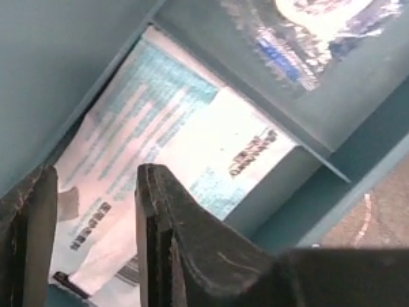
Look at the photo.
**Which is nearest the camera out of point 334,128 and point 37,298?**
point 37,298

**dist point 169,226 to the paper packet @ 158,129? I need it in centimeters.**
roughly 8.5 centimetres

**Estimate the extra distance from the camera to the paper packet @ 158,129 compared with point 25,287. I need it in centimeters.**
roughly 9.0 centimetres

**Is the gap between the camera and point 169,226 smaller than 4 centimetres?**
no

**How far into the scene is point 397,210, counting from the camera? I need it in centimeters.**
roughly 18.9 centimetres

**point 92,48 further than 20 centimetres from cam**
no

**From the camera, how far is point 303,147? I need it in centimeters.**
roughly 17.6 centimetres

